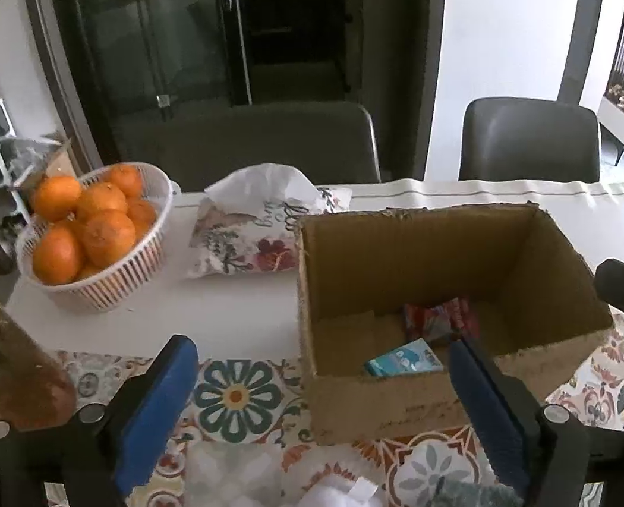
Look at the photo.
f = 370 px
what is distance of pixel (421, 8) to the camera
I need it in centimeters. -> 108.5 centimeters
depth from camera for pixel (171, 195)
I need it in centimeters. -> 46.1 centimeters
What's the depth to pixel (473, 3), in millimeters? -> 985 millimeters
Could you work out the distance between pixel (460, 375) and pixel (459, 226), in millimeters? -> 227 millimeters
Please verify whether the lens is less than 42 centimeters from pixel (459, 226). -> yes
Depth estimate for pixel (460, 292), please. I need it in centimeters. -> 37.7 centimeters
